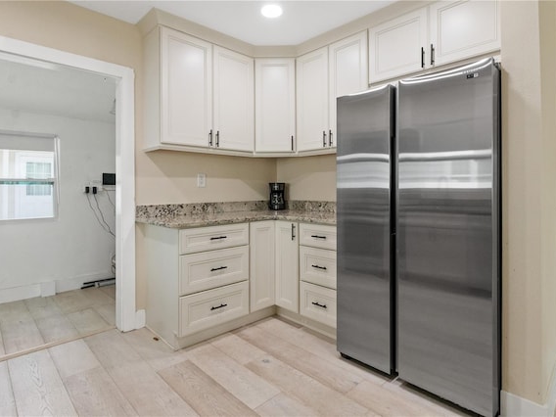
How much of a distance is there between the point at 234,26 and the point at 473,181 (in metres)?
2.18

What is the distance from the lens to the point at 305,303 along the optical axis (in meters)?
2.58

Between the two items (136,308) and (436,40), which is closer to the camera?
(436,40)

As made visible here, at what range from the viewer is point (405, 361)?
182 centimetres

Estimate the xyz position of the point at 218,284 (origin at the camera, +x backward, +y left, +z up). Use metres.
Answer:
(-2.49, 0.44, -0.57)

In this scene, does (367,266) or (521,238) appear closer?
(521,238)

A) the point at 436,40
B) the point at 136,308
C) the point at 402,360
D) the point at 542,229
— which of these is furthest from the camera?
the point at 136,308

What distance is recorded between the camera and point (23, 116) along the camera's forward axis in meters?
3.67

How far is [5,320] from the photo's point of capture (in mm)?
2878

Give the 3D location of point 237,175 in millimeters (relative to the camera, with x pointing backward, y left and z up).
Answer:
(-3307, 405, 329)

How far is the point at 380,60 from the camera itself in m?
2.44

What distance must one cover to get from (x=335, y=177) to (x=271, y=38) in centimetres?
135

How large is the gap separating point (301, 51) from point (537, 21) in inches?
73.4

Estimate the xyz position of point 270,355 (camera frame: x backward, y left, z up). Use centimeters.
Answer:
(-223, 5, -100)

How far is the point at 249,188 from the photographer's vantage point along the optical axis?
3.39 metres

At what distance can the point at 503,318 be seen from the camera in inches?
62.2

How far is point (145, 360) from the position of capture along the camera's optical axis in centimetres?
218

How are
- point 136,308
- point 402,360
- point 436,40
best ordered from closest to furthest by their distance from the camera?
point 402,360 < point 436,40 < point 136,308

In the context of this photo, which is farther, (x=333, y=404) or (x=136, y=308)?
(x=136, y=308)

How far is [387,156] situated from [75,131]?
380cm

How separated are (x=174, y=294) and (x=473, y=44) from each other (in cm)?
252

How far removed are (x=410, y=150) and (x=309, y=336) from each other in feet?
5.18

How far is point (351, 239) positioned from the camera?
2.04m
